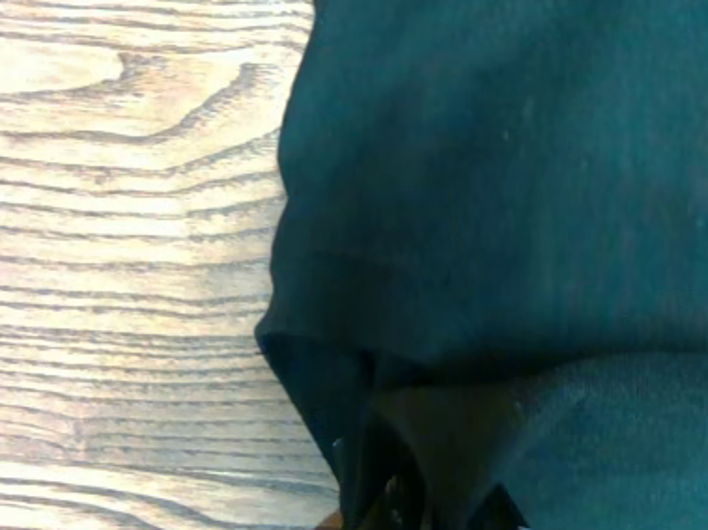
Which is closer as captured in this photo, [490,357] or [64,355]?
[490,357]

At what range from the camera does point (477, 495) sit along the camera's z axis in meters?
0.073

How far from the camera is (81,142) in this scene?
0.190 meters

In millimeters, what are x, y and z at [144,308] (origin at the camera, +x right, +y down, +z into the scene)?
(-59, 13, 187)

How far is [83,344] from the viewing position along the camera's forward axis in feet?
0.624

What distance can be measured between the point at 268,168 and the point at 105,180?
4.8cm

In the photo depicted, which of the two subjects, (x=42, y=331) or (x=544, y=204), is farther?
(x=42, y=331)

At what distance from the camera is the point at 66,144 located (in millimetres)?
190

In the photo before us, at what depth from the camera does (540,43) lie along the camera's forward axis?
0.522ft

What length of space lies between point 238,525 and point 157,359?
54 millimetres

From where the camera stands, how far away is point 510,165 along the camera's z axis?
162 millimetres

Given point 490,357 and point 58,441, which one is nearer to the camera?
point 490,357

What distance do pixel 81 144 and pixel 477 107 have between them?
115 mm

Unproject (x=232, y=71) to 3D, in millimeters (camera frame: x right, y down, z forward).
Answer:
(-34, -56, 182)

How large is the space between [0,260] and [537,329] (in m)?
0.156

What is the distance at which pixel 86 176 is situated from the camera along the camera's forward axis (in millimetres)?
190

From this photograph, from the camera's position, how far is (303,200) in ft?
0.575

